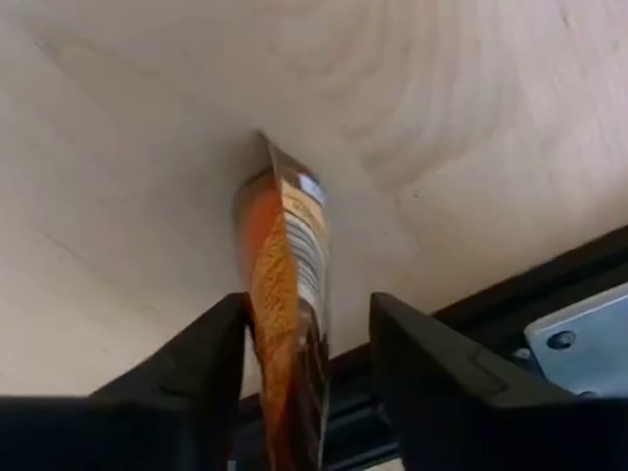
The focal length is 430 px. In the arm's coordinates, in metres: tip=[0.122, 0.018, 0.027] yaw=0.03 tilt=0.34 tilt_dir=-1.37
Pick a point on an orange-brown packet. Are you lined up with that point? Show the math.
Orange-brown packet: at (285, 247)
Spot straight below the gripper: (293, 221)
Gap right in the image: about -0.006 m
Gap up in the image: about 0.021 m (measured in the arm's xy plane; from this camera angle, the point appears below the landing spot)
Image right, in the arm's axes = (cos(yaw), sin(yaw)) = (cos(0.03), sin(0.03)) = (1.000, 0.030)
Image up, in the arm's axes = (-sin(yaw), cos(yaw)) = (-0.030, 1.000)
Move = gap right * image right + gap up * image up = -0.006 * (1.000, 0.030) + 0.021 * (-0.030, 1.000) = (-0.007, 0.021) m
New position = tip + move = (0.122, 0.018) + (-0.007, 0.021) = (0.115, 0.039) m
Distance to move = sqrt((-0.007)^2 + 0.021^2) = 0.022 m
Lined up (within 0.02 m)? 0.022 >= 0.02, so no
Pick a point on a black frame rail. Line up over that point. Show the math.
Black frame rail: at (553, 281)
Spot straight below the gripper: (293, 221)
Gap right in the image: about 0.095 m
Gap up in the image: about -0.026 m
Image right, in the arm's axes = (cos(yaw), sin(yaw)) = (cos(0.03), sin(0.03)) = (1.000, 0.030)
Image up, in the arm's axes = (-sin(yaw), cos(yaw)) = (-0.030, 1.000)
Move = gap right * image right + gap up * image up = 0.095 * (1.000, 0.030) + (-0.026) * (-0.030, 1.000) = (0.096, -0.023) m
New position = tip + move = (0.122, 0.018) + (0.096, -0.023) = (0.218, -0.005) m
Distance to move = sqrt(0.096^2 + (-0.023)^2) = 0.099 m
Lined up before the move (within 0.02 m)? 0.099 >= 0.02, so no
